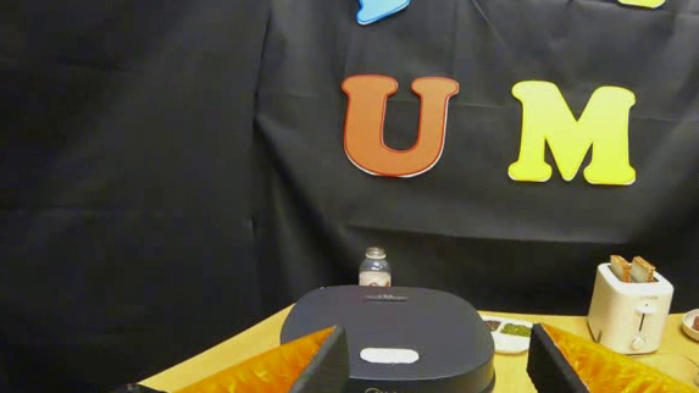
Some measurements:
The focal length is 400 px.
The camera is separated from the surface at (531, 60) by ninety centimetres.
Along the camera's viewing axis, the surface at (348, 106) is one hundred five centimetres out.
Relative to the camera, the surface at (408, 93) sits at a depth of one hundred centimetres.
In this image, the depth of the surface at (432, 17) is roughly ninety-eight centimetres.
